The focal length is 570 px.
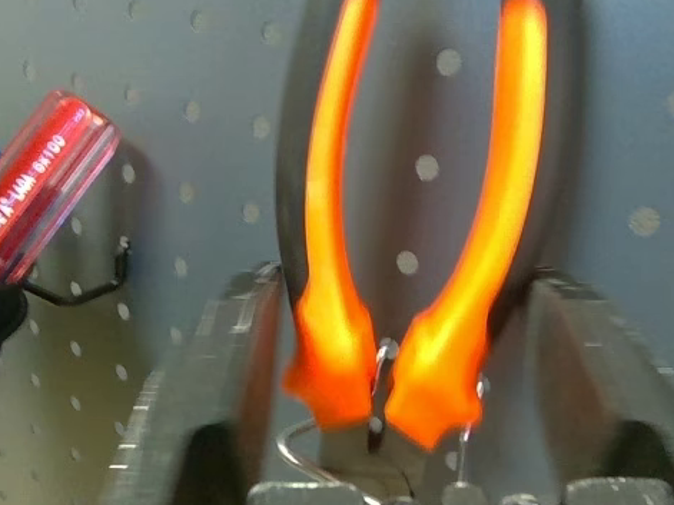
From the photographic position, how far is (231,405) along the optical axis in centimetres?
9.1

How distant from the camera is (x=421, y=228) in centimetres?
14.4

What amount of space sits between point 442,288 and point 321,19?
2.78 inches

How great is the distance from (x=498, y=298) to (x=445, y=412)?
0.091 ft

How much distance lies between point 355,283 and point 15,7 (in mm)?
156

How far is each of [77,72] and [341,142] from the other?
0.389ft

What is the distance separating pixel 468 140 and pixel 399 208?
24 mm

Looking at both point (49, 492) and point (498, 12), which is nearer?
point (498, 12)

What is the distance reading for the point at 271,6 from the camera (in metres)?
0.151

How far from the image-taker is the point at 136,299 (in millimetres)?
199

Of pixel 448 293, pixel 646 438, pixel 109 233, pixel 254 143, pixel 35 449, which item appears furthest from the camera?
pixel 35 449

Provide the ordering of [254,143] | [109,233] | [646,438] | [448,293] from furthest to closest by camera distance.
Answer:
[109,233], [254,143], [448,293], [646,438]

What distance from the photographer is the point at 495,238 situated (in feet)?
0.387

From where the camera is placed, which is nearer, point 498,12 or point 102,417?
point 498,12

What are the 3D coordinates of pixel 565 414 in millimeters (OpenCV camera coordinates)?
(42, 29, 102)

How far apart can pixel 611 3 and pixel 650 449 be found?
0.286 feet

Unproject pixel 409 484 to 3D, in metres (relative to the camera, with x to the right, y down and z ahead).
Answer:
(0.022, 0.070, 0.172)

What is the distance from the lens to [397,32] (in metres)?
0.136

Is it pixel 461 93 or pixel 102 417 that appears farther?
pixel 102 417

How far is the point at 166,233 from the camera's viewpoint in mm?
186

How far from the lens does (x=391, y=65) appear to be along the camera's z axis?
13.9cm

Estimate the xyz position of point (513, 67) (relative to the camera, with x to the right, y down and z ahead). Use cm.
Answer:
(3.6, -3.7, 11.3)

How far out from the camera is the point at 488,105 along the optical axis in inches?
5.10
